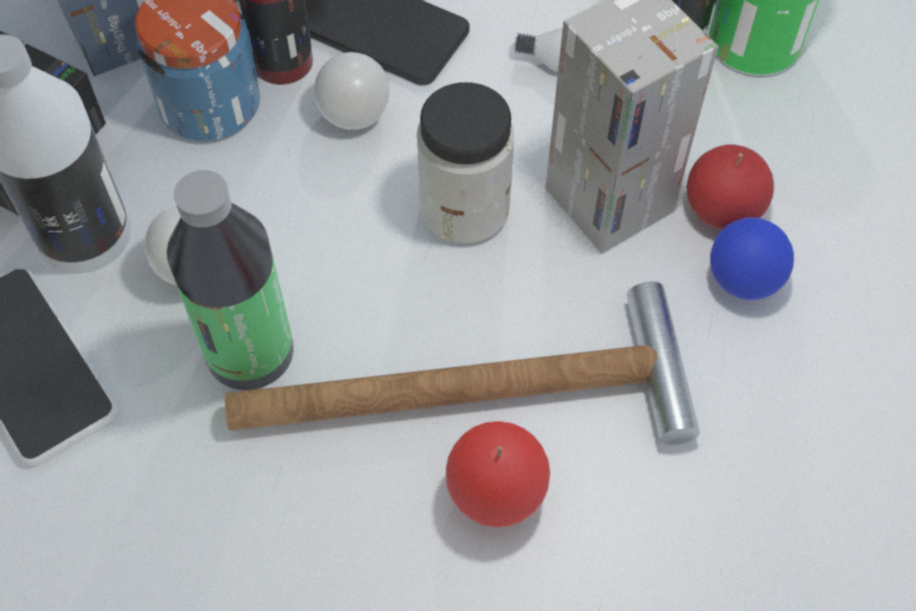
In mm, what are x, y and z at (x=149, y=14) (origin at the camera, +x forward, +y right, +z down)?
(871, -218, -205)

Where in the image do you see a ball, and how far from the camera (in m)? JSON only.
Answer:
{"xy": [351, 91], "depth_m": 0.897}

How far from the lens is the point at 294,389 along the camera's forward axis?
0.806 m

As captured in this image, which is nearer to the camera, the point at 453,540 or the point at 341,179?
the point at 453,540

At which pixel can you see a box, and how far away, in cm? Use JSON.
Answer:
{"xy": [625, 115], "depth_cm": 75.3}

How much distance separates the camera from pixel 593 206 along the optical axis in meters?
0.859

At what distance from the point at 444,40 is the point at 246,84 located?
0.546 feet

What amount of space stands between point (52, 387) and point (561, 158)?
37.9 centimetres

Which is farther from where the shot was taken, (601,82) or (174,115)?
(174,115)

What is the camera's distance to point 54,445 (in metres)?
0.803

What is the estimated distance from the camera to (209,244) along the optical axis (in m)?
0.701

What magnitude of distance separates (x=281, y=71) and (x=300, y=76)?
18mm

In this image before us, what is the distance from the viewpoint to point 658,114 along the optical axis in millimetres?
772

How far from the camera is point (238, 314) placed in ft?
2.447

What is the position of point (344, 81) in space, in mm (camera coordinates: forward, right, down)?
(897, -82, -162)

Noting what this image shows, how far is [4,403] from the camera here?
0.818 metres

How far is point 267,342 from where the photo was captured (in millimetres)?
790

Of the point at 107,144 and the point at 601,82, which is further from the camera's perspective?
the point at 107,144

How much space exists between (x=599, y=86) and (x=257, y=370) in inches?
11.29
